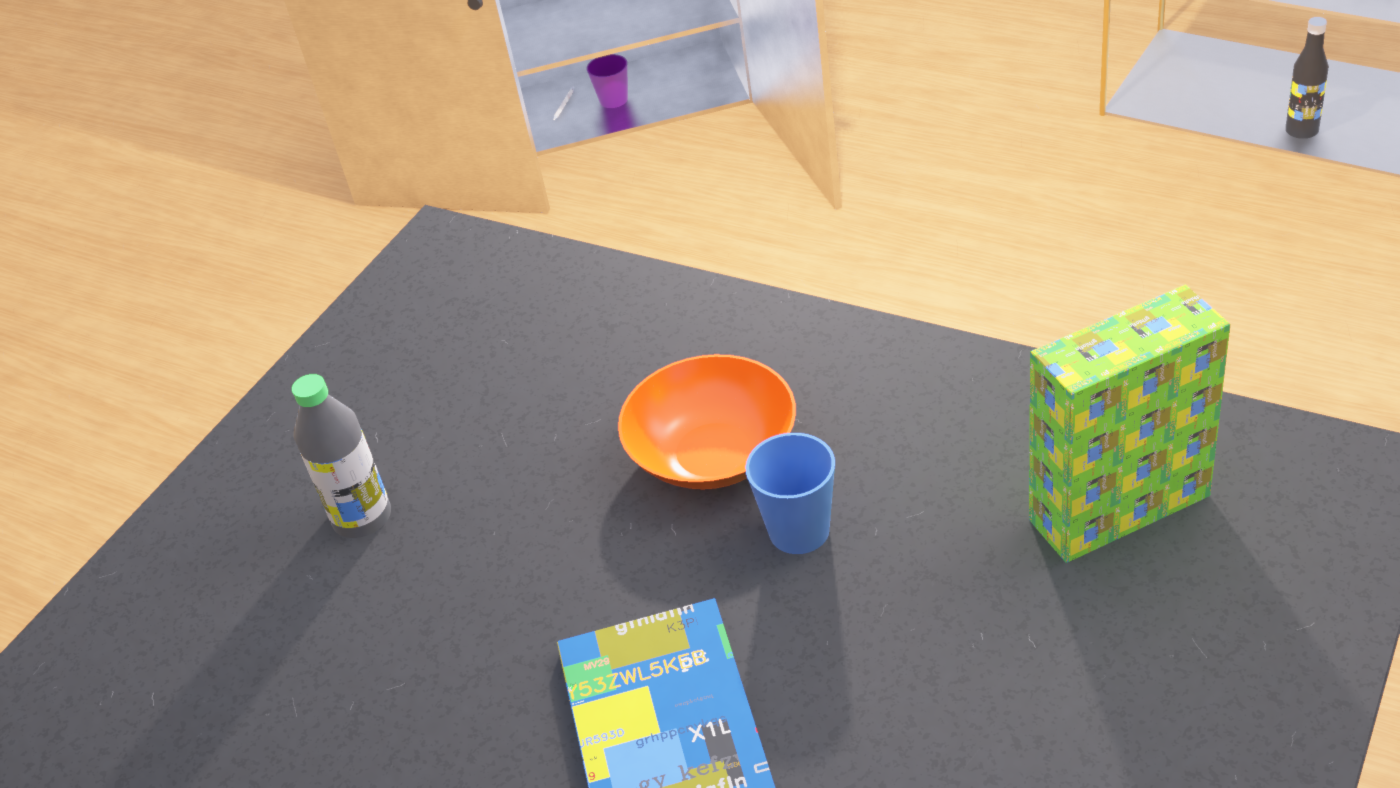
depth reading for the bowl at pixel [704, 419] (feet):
5.4
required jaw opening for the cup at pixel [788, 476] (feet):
0.2
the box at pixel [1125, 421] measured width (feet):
0.6
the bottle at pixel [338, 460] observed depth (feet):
5.1
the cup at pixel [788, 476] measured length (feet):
0.4
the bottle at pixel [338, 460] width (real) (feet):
0.2
